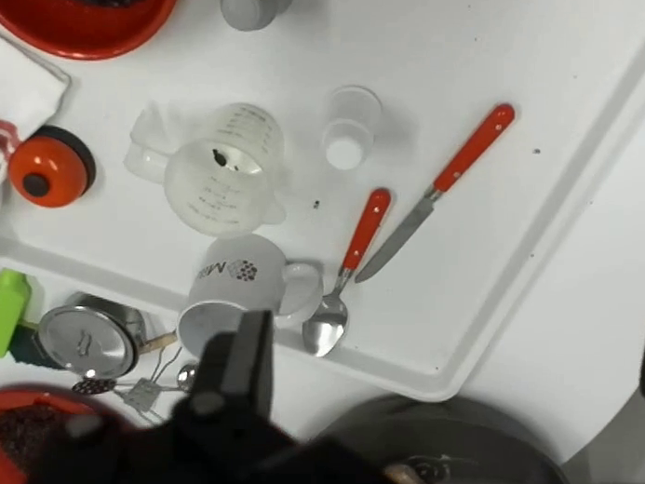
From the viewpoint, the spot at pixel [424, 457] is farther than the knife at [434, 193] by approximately eight inches.
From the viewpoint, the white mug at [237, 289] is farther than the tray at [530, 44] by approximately four inches.
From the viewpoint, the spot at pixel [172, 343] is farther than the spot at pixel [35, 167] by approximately six inches.
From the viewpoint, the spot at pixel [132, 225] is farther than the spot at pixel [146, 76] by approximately three inches.
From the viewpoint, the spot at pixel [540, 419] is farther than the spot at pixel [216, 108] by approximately six inches.
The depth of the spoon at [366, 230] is twenty-four inches.
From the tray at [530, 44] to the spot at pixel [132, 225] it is fifteen inches.
